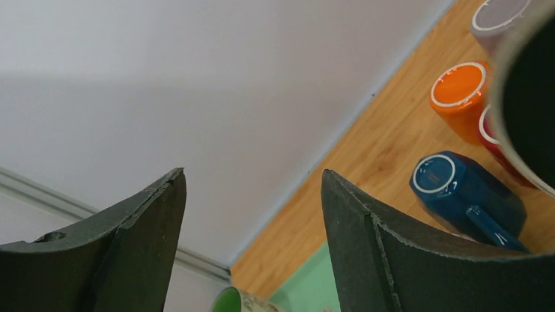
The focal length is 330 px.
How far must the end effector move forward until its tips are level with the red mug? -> About 0.142 m
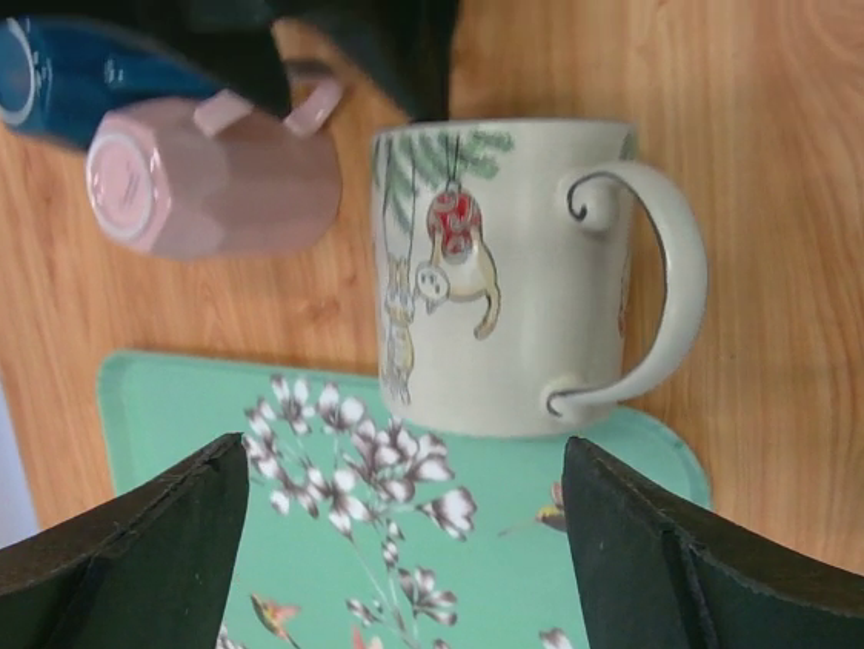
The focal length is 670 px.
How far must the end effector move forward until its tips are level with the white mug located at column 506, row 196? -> About 0.099 m
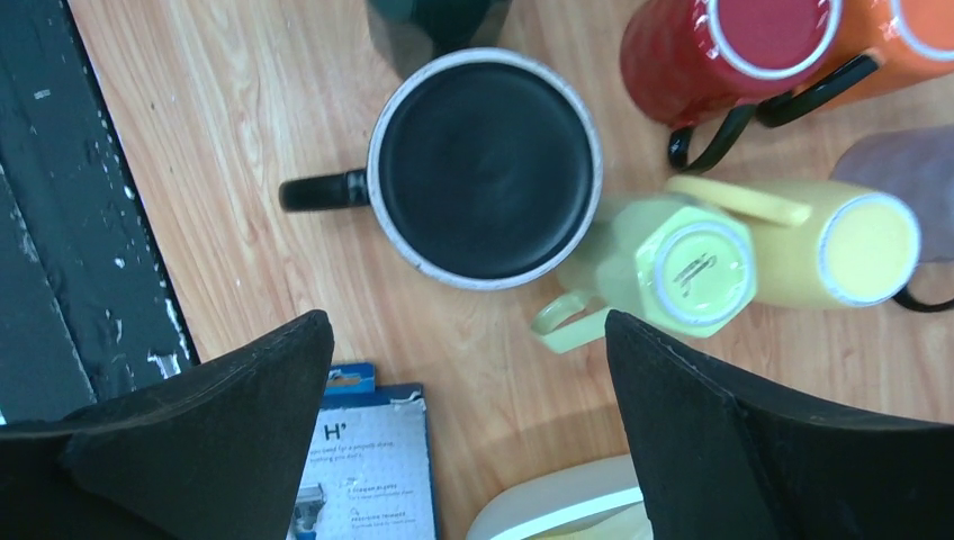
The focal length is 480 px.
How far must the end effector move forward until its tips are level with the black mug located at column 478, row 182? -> About 0.079 m
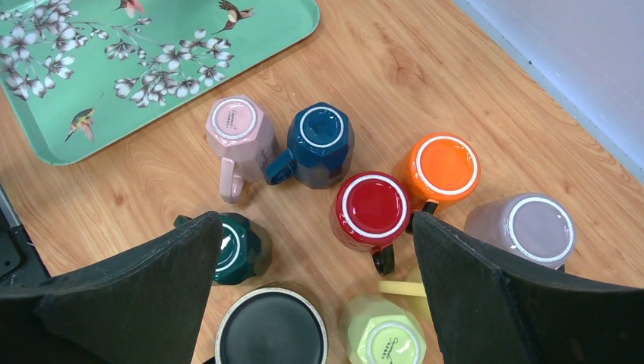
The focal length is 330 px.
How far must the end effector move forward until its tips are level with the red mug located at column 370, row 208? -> About 0.119 m
